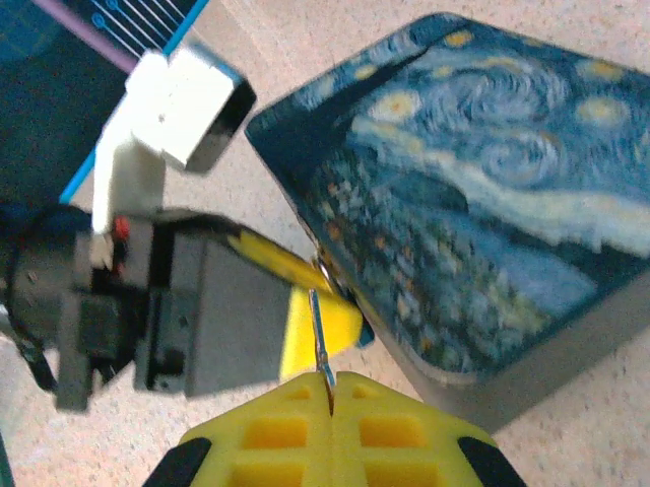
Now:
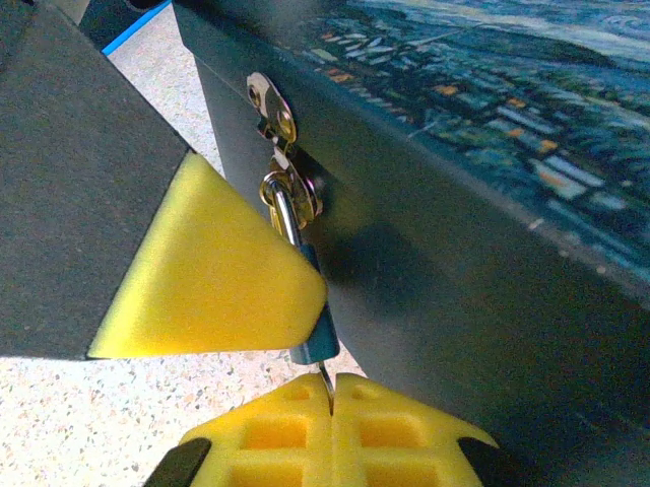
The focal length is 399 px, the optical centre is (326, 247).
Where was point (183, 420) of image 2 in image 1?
hidden
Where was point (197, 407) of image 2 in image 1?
hidden
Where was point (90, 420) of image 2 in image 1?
hidden
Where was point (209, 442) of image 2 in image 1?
on the gripper
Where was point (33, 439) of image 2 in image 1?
out of view
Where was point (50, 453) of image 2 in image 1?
out of view
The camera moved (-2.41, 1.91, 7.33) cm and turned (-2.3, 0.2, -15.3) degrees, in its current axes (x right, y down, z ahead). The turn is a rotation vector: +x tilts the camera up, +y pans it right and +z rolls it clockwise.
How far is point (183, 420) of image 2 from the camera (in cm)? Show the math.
Match in image 1: hidden, so can't triangulate
Depth by eye ≈ 18.0 cm
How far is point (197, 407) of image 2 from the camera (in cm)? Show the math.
Match in image 1: hidden, so can't triangulate
Depth by eye ≈ 18.1 cm
